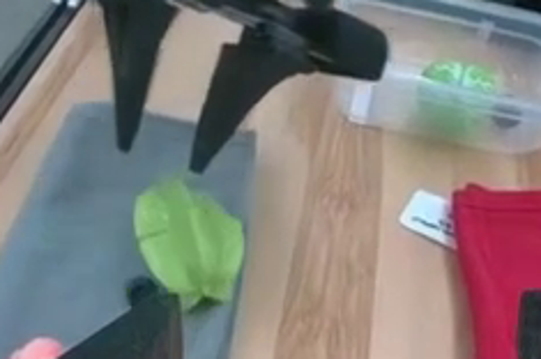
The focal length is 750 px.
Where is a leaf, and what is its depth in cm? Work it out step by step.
Pixel: (187, 240)
Edges: (138, 195), (236, 285)
Size in the image = sqrt((236 - 138)^2 + (285 - 195)^2) = 133 px
Actual size ≈ 6.7 cm
Depth = focal length * actual size / size in the image = 750 * 6.7 / 133 = 37.8 cm
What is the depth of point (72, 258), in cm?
37.2
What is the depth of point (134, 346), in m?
0.09
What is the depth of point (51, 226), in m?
0.38
